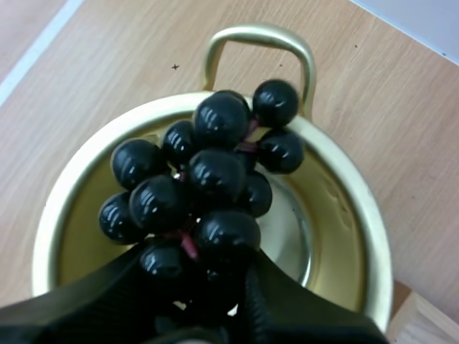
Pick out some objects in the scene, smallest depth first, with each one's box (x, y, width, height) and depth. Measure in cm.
- gold metal pot: [32, 24, 360, 307]; 16.1 cm
- wooden block: [387, 282, 72, 62]; 17.2 cm

